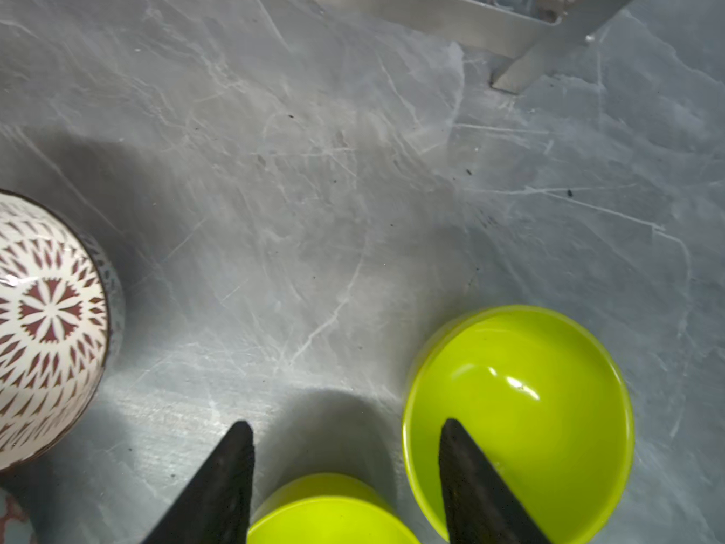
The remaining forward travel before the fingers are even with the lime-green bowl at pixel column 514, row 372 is 10.1 cm.
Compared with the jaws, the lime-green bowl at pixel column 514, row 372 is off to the right.
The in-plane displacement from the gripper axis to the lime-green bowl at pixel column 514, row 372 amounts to 10.1 cm to the right and 8.1 cm down.
